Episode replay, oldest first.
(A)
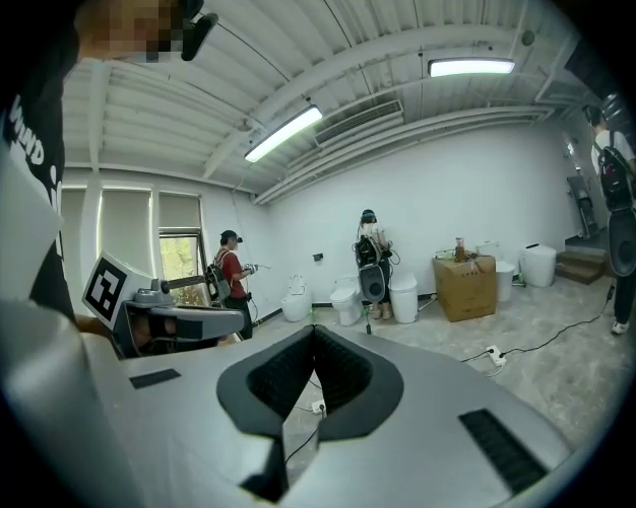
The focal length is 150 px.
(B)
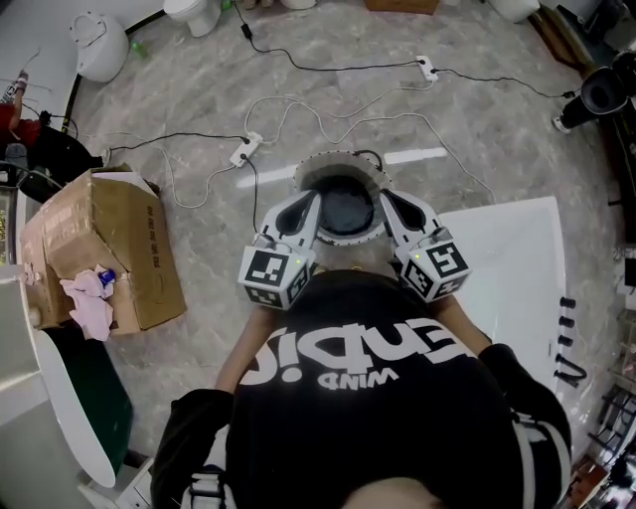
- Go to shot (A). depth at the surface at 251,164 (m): 2.4
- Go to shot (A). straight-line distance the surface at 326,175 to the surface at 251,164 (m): 1.3
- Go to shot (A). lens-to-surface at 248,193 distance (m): 3.1
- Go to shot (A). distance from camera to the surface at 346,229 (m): 2.6
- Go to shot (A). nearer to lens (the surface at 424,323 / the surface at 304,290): surface at 424,323
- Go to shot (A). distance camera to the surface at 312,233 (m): 3.0
